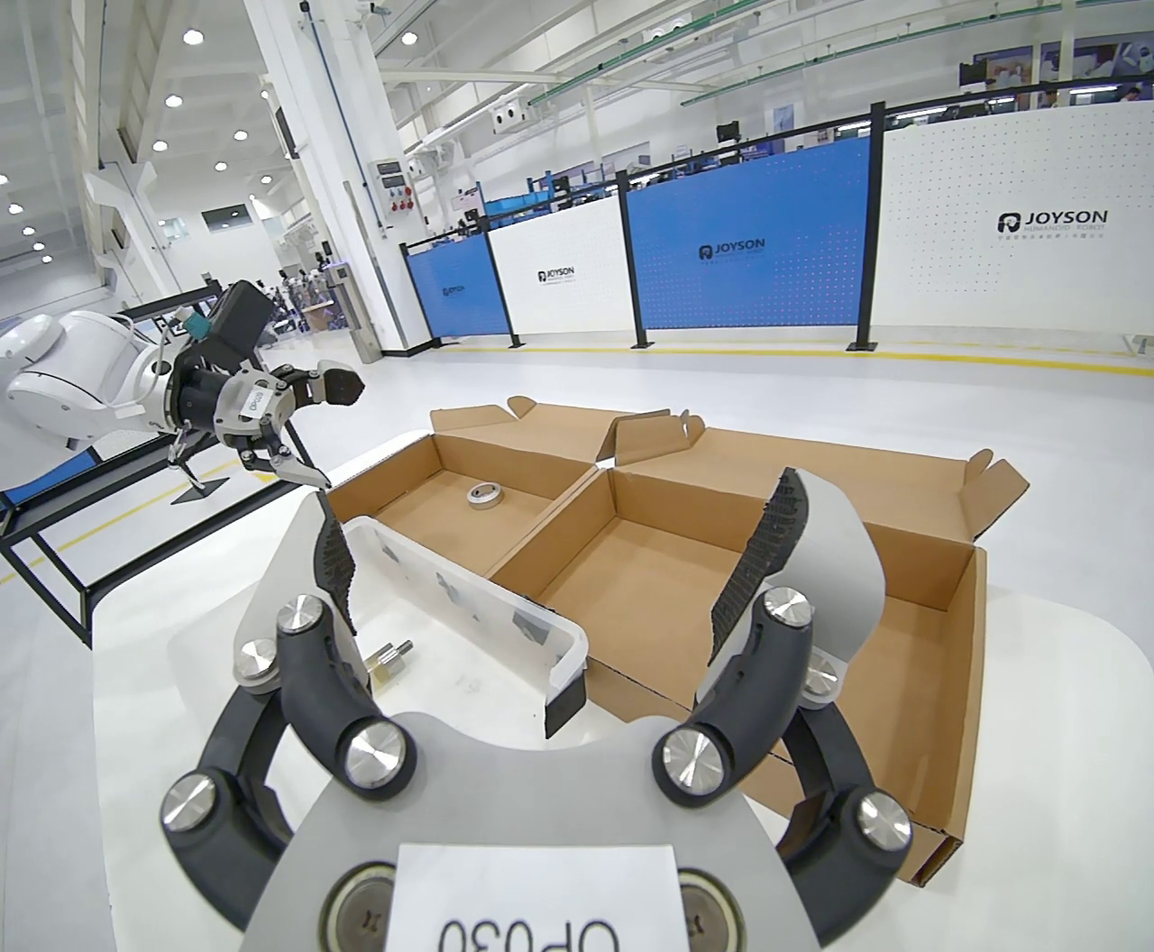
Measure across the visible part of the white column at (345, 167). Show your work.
Actual span ≈ 86.7 cm
Opposite edges: (307, 180), (402, 150)
Span in the image = √((402 - 307)² + (180 - 150)²) = 100 px
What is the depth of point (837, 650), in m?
0.080
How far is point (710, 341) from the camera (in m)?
2.990
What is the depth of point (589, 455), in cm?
54.2
